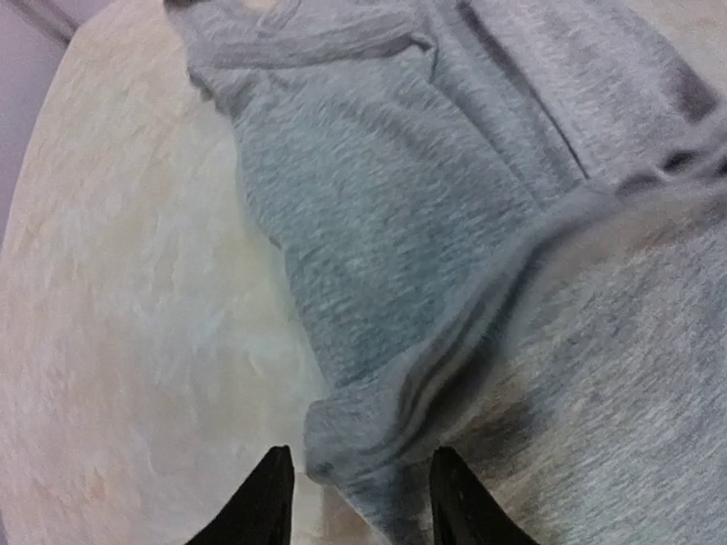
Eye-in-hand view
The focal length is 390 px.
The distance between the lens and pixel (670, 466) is 0.087 m.
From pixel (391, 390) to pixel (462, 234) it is 0.056 m.
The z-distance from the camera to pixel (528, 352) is 0.111 m.
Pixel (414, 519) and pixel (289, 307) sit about 0.092 m from each other.
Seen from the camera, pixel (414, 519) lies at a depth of 0.109 m.
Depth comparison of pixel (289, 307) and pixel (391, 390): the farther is pixel (289, 307).
